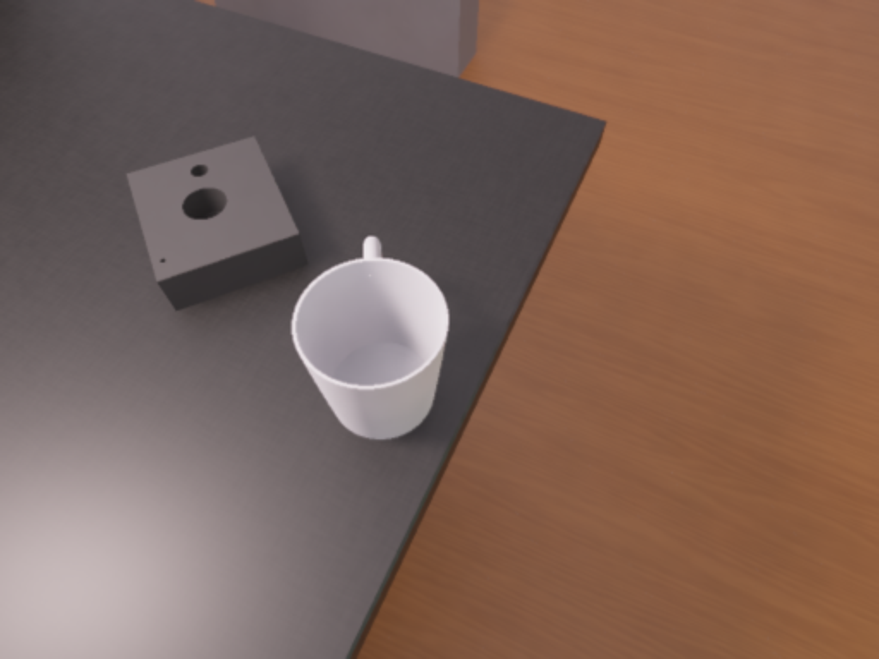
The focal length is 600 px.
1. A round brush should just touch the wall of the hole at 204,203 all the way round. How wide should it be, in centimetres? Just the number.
3.3
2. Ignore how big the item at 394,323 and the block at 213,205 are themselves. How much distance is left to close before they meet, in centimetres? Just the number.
6.1
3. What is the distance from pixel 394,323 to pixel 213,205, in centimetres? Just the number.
19.1
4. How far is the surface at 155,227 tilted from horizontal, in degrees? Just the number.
0
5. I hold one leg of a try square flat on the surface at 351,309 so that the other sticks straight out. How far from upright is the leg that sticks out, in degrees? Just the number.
85
